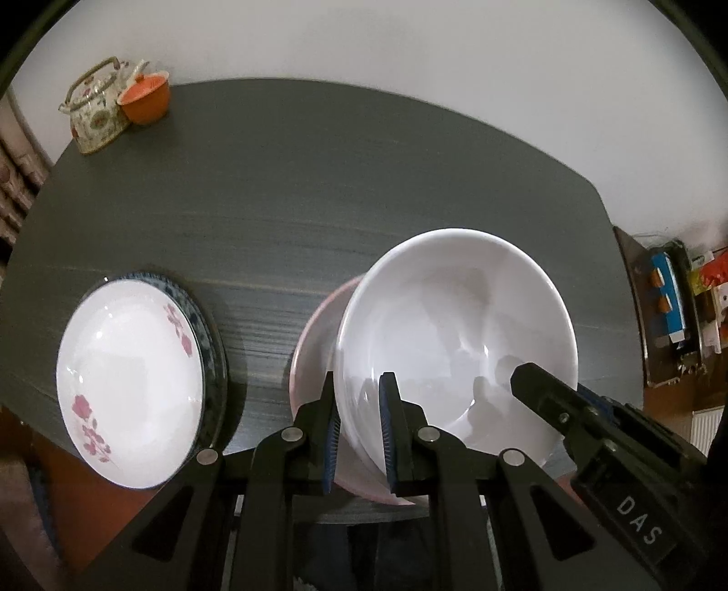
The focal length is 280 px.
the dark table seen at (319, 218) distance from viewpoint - 25.8 centimetres.
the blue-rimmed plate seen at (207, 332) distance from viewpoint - 17.7 centimetres.
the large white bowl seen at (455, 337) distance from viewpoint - 14.0 centimetres.
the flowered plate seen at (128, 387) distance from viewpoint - 16.3 centimetres.
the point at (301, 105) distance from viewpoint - 31.4 centimetres.
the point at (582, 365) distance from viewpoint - 27.6 centimetres.
